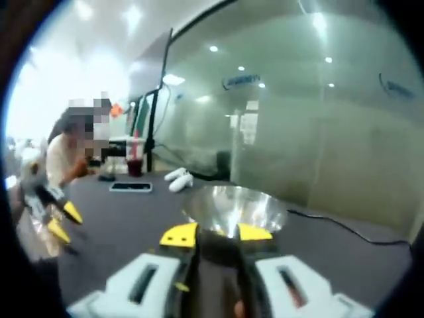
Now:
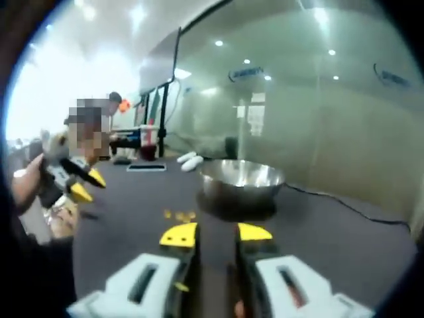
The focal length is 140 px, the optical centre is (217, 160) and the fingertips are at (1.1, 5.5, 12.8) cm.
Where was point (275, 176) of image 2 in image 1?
[276, 209]
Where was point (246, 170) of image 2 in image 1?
[242, 200]
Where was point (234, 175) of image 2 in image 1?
[227, 207]
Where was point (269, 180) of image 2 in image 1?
[268, 213]
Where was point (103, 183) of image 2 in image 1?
[79, 219]
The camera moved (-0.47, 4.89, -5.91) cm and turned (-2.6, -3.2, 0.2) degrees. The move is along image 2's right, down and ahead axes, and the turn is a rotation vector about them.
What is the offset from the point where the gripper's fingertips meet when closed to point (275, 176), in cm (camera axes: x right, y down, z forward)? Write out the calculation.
Same point in image 1: (276, 209)
Lens distortion: too large to triangulate
Depth by eye: about 32.4 cm
Right of the camera: about 14.3 cm
Down from the camera: about 3.9 cm
Offset = (right, down, depth) - fingertips = (14.3, 3.9, 32.4) - (1.1, 5.5, 12.8) = (13.2, -1.6, 19.6) cm
Between the fingers? no
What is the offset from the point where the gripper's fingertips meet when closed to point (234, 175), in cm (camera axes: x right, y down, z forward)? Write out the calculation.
Same point in image 1: (227, 207)
Lens distortion: small
Corrected for the turn = (227, 207) rotated by (2.6, 3.2, -0.2) degrees = (235, 200)
Parallax in y = 200 - 175 = 25 px
Pixels from centre = 200 - 160 = 40 px
Depth = (focal length * move down - pixels from centre * move ahead) / parallax = (140 * 4.89 - 40 * (-5.91)) / 25 = (684.6 - (-236.4)) / 25 = 921 / 25 = 36.8 cm
Right of the camera: about 4.4 cm
Down from the camera: about 4.1 cm
Offset = (right, down, depth) - fingertips = (4.4, 4.1, 36.8) - (1.1, 5.5, 12.8) = (3.3, -1.4, 24.0) cm
Between the fingers? no
